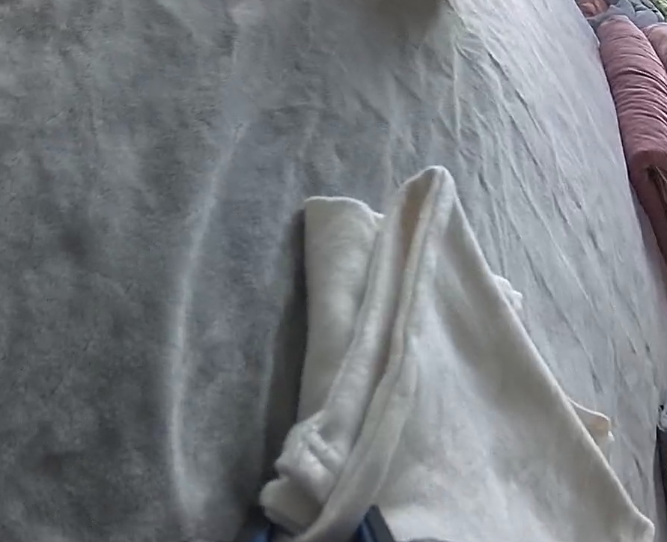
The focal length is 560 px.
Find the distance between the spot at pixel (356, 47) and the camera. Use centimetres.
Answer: about 27 centimetres
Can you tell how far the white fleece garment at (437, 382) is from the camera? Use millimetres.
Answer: about 196 millimetres
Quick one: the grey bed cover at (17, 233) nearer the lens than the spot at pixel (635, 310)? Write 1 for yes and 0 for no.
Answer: 1
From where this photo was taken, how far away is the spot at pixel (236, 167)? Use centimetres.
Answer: about 18 centimetres
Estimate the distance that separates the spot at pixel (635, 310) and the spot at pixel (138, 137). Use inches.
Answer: about 25 inches
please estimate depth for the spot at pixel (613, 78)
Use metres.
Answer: about 1.09 metres
